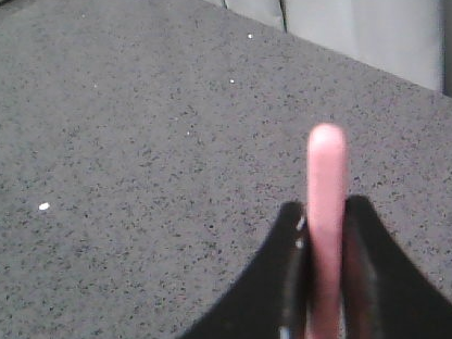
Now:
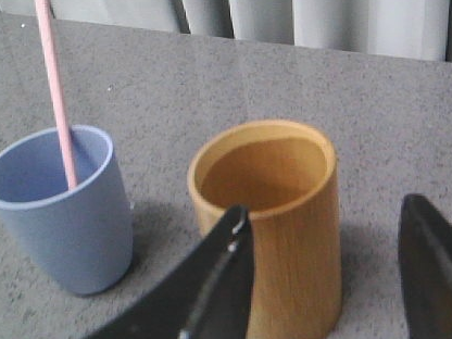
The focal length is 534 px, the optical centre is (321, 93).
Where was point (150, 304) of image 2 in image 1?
on the gripper
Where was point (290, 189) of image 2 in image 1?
out of view
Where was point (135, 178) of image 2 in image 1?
out of view
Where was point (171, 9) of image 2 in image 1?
[442, 61]
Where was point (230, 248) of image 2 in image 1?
on the gripper
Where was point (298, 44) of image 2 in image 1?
out of view
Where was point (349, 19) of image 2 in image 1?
out of view
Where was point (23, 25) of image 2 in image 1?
[250, 36]
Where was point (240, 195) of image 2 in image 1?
out of view
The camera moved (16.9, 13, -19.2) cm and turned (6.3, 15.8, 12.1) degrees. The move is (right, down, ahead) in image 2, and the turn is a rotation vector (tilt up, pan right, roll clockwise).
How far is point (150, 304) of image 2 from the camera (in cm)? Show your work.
Match in image 1: it moves with the camera, so can't triangulate
Depth ≈ 7.5 cm
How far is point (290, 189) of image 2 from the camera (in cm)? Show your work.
Match in image 1: out of view, so can't triangulate
Depth ≈ 34.8 cm
